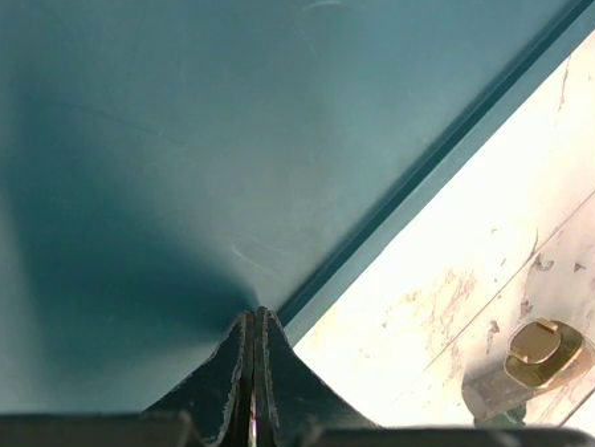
Q1. whats closer to the camera the point at x=192, y=51 or the point at x=387, y=320
A1. The point at x=192, y=51.

Q2. Which lies at the greater depth: the point at x=493, y=376 or the point at x=272, y=182?
A2. The point at x=493, y=376.

Q3. what is distance of the point at x=310, y=109 to the camera
Use cm.
A3. About 14.0 cm.

